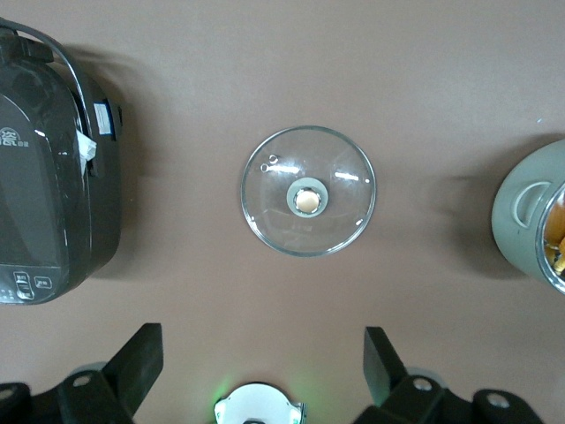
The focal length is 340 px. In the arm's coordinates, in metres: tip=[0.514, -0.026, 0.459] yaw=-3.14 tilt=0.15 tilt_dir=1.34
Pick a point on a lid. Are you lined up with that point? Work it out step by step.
Lid: at (309, 185)
Spot straight below the gripper: (287, 195)
Error right in the image ≈ 0.037 m
Error up in the image ≈ 0.017 m
Image right, in the arm's axes = (cos(yaw), sin(yaw)) = (cos(-3.14), sin(-3.14)) = (-1.000, -0.002)
Image up, in the arm's axes = (-sin(yaw), cos(yaw)) = (0.002, -1.000)
Move = error right * image right + error up * image up = 0.037 * (-1.000, -0.002) + 0.017 * (0.002, -1.000) = (-0.037, -0.017) m
New position = tip + move = (0.514, -0.026) + (-0.037, -0.017) = (0.477, -0.043) m
Distance to move = sqrt((-0.037)^2 + (-0.017)^2) = 0.041 m
Lined up (within 0.02 m)? 0.041 >= 0.02, so no
